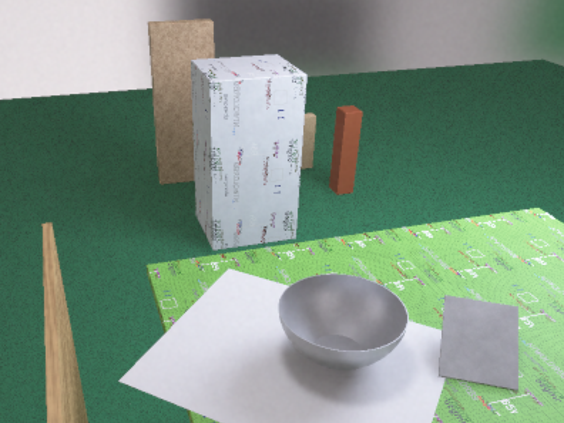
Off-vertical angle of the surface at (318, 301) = 33°
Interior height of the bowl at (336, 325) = 103 mm
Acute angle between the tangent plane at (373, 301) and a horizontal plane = 65°
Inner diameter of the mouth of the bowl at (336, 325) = 236 mm
